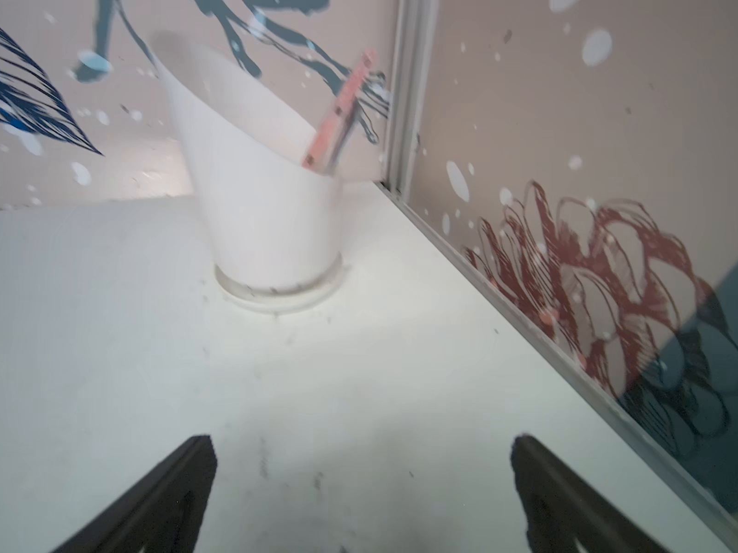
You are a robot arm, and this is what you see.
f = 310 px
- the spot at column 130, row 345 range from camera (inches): 9
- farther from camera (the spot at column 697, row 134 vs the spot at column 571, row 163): spot at column 571, row 163
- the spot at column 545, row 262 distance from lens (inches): 13
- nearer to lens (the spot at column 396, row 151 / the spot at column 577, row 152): spot at column 577, row 152
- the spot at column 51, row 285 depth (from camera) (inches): 10
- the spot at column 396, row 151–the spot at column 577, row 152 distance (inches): 12
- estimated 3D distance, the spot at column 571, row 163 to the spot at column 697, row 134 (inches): 3
